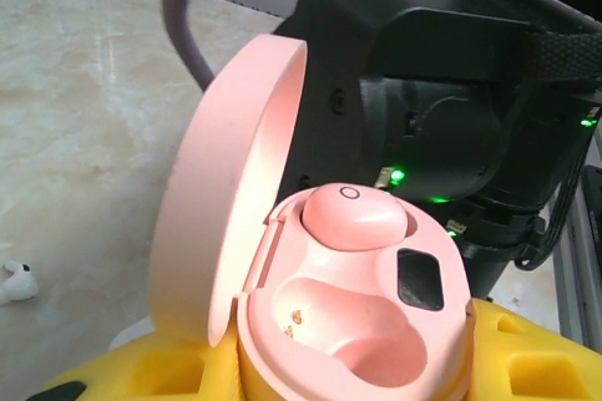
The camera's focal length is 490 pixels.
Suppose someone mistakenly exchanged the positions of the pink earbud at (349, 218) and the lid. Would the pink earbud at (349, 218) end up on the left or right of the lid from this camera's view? Left.
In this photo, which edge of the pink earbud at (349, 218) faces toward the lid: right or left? Left.
